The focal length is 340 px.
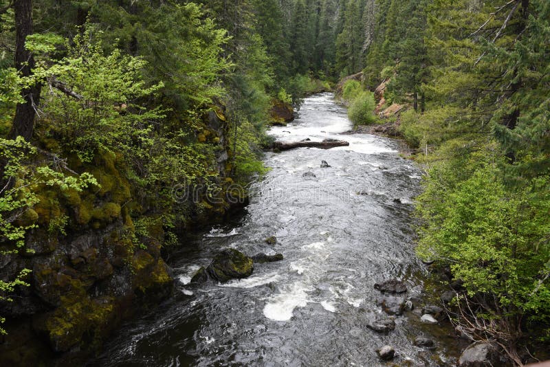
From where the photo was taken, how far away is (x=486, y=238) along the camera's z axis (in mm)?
9664

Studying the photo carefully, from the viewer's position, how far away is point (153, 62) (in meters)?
14.2

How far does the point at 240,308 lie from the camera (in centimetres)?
1175

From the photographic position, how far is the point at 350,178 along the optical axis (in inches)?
993

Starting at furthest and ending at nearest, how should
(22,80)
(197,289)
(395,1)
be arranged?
(395,1), (197,289), (22,80)

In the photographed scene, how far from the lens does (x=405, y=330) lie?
35.7ft

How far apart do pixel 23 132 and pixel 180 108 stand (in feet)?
27.5

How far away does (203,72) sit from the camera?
17.6 metres

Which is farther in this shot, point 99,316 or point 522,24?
point 522,24

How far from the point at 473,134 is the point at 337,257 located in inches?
347

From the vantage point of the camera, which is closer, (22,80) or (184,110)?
(22,80)

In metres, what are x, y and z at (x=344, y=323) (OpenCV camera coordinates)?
(2.29, 4.63, 11.15)

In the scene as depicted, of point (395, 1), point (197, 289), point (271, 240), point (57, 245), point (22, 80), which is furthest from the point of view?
point (395, 1)

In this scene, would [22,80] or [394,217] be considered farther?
[394,217]

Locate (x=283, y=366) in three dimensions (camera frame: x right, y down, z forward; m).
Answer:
(0.24, 5.11, 9.39)

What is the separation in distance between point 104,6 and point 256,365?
14548 millimetres

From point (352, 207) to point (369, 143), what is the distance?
16859 mm

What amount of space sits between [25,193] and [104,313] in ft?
13.5

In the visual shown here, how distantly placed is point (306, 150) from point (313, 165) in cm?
473

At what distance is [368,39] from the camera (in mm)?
75438

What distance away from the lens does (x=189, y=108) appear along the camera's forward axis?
1692 cm

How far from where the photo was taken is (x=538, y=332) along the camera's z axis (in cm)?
944

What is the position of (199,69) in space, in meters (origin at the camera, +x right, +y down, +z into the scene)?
(-4.17, -6.25, 18.50)
